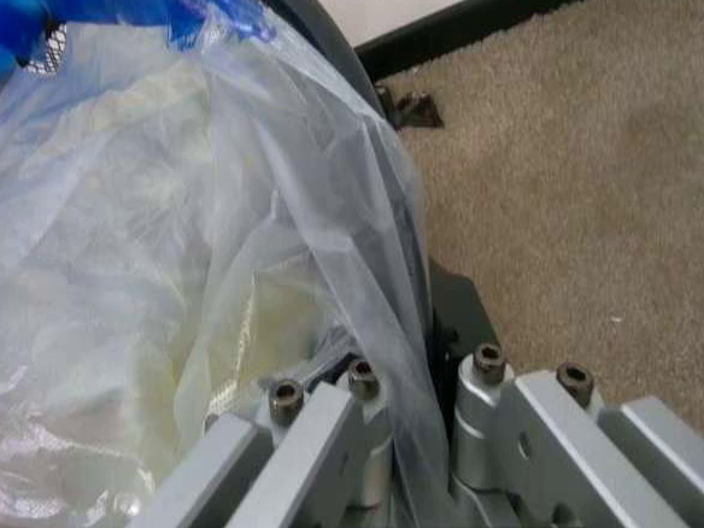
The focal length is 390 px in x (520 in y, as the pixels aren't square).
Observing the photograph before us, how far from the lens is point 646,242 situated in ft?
1.226

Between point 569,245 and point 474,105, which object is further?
point 474,105

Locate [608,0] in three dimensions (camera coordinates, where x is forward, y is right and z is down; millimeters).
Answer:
(459, 301, -232)

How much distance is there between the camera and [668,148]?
0.391m

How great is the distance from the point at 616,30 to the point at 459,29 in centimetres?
17.5

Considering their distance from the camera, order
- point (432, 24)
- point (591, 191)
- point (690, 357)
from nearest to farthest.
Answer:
point (690, 357) → point (591, 191) → point (432, 24)

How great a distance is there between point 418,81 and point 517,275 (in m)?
0.235

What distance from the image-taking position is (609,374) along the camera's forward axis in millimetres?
355

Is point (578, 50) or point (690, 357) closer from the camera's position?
point (690, 357)

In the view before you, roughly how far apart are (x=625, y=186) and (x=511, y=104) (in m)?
0.139

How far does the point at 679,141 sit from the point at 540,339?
0.205 meters

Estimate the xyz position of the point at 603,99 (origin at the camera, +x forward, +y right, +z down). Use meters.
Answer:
(0.429, 0.276, -0.136)

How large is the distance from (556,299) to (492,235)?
81 mm

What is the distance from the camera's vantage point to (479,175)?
454mm

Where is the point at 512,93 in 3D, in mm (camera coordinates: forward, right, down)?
(468, 192, -153)

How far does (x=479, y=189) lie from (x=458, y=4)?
173 millimetres

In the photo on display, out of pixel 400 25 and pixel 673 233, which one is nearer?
pixel 673 233

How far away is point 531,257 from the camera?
1.342 feet

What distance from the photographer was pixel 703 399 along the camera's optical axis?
0.325 meters

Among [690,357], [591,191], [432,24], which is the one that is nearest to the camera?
[690,357]

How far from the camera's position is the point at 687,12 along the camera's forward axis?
0.424 m

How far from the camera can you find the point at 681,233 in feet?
1.200

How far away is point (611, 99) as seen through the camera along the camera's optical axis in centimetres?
42.6
